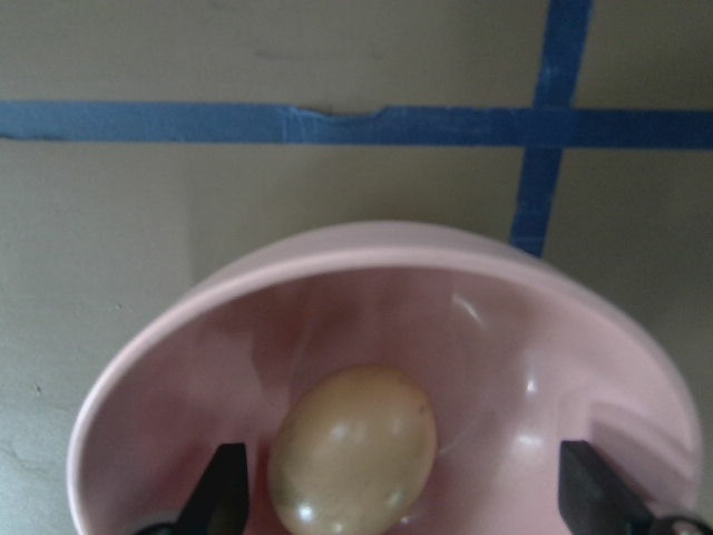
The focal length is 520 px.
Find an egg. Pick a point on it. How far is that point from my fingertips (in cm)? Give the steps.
Where the fingertips would meet: pixel (399, 454), depth ~ 16.0 cm
Egg: pixel (352, 454), depth ~ 13.0 cm
Ahead = object depth - fingertip depth = 13.0 - 16.0 = -3.0 cm
Right of the fingertips ~ -1.4 cm
Down from the fingertips ~ -1.1 cm
Distance = sqrt(ahead**2 + right**2 + down**2) = sqrt((-3.0)**2 + (-1.4)**2 + (-1.1)**2) = 3.5 cm
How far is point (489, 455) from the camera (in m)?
0.156
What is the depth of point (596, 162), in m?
0.132
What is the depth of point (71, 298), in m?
0.149
